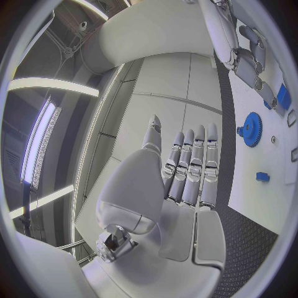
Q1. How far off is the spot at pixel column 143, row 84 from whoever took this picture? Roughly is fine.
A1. about 115 cm

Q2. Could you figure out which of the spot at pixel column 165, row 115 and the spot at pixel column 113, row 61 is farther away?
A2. the spot at pixel column 113, row 61

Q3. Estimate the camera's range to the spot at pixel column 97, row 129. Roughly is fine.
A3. about 181 cm

